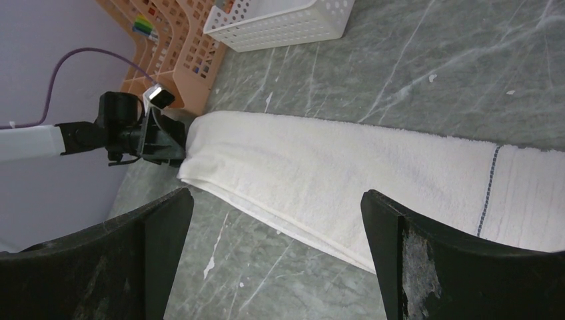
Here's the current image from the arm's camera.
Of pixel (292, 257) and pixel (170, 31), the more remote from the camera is pixel (170, 31).
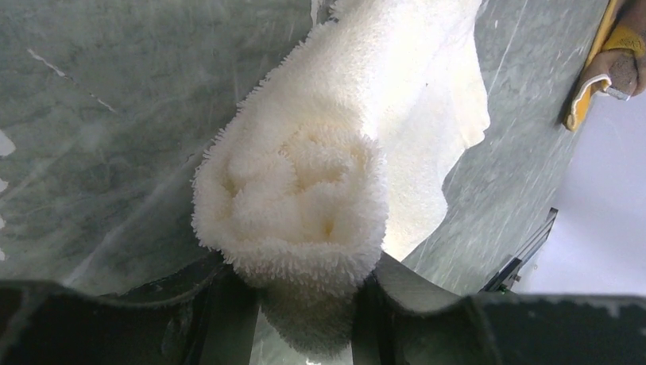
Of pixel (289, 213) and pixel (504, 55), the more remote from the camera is pixel (504, 55).
